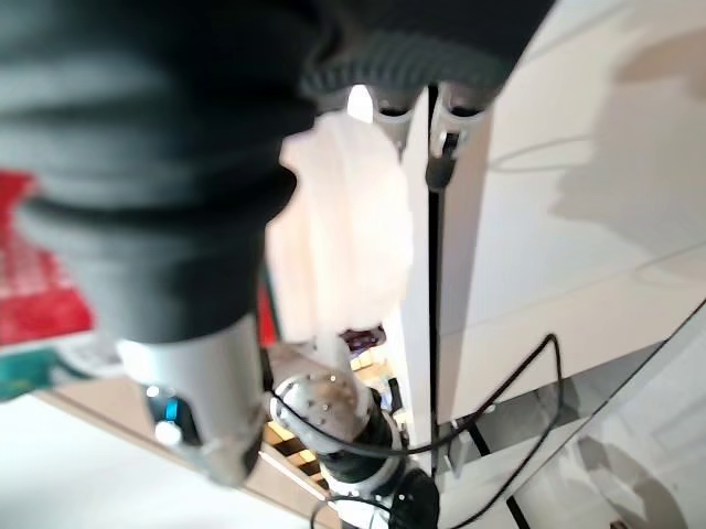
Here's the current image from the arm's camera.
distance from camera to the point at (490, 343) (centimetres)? 64.9
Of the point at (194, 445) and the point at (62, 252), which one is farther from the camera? point at (194, 445)
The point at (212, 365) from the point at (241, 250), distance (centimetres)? 2.8
